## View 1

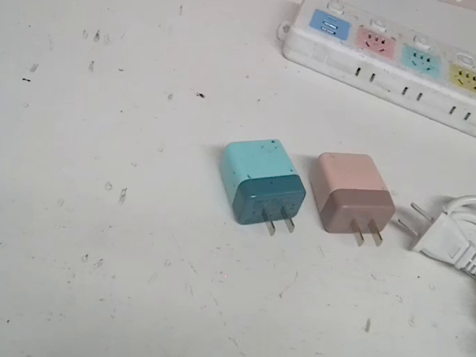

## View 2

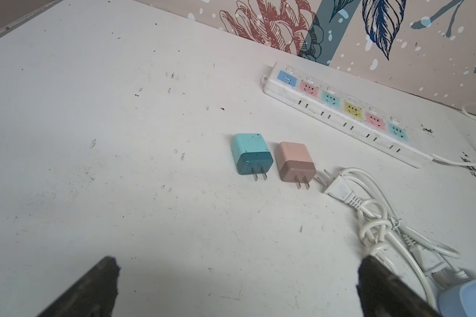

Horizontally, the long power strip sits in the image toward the right.
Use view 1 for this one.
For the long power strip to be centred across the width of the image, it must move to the left.
